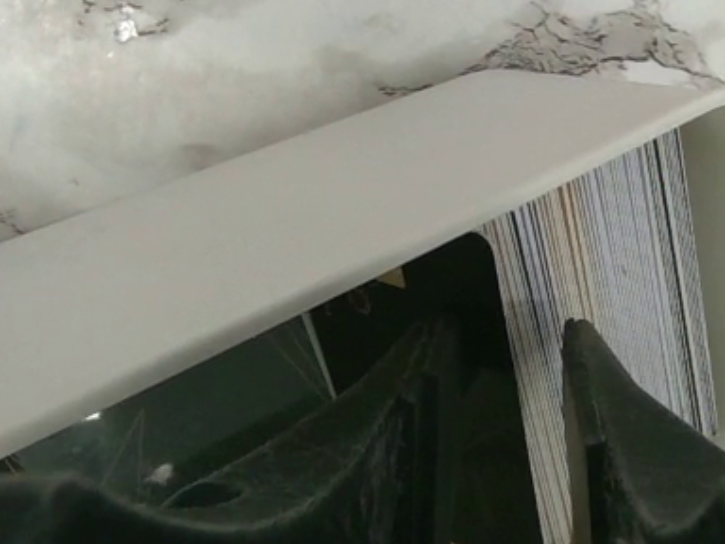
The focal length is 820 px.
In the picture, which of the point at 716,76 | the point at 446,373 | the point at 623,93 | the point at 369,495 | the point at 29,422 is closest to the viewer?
the point at 369,495

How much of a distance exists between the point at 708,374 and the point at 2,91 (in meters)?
0.162

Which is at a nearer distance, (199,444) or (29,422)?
(29,422)

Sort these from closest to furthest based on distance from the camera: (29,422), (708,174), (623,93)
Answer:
(29,422) < (623,93) < (708,174)

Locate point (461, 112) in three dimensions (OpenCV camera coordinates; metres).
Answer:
(0.020, -0.032, 0.165)

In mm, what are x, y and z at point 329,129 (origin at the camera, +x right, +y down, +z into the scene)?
(-6, -30, 176)

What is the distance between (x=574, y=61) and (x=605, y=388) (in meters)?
0.130

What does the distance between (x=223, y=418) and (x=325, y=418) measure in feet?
0.305

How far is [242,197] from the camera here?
0.152 m

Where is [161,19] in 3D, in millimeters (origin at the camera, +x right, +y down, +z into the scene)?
(-37, -48, 164)

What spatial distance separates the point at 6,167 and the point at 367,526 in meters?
0.115

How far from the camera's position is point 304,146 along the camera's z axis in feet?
0.557

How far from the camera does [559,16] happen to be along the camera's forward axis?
202 millimetres

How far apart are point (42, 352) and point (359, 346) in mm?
80

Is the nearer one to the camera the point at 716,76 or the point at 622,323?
the point at 622,323

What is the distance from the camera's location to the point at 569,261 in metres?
0.169

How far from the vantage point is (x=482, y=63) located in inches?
7.68

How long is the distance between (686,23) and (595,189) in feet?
0.292

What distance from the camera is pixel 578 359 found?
4.47 inches

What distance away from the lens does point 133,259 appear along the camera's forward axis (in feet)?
0.451

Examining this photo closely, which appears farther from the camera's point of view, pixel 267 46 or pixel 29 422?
pixel 267 46

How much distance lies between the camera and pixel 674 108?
13.2 cm

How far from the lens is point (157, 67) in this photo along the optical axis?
166mm
